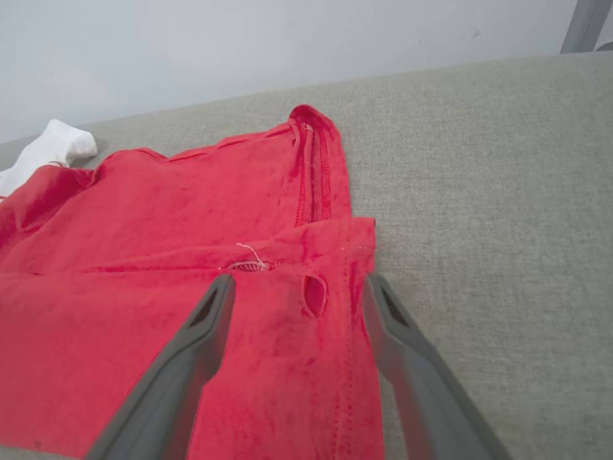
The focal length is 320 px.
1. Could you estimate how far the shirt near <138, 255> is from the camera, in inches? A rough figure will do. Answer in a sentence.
From the lens, the shirt near <138, 255> is about 8 in away.
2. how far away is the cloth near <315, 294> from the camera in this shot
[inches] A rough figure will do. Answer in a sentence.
The estimated depth of the cloth near <315, 294> from the camera is 6 in.
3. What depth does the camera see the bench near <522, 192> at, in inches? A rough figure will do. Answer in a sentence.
In camera coordinates, the bench near <522, 192> has a depth of 7 in.
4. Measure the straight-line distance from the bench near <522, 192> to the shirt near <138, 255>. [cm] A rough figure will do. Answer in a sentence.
The segment joining the bench near <522, 192> and the shirt near <138, 255> has a length of 23 cm.
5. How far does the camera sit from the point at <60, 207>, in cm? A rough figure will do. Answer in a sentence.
The point at <60, 207> appears at a camera distance of 25 cm.
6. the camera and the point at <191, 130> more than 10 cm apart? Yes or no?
yes
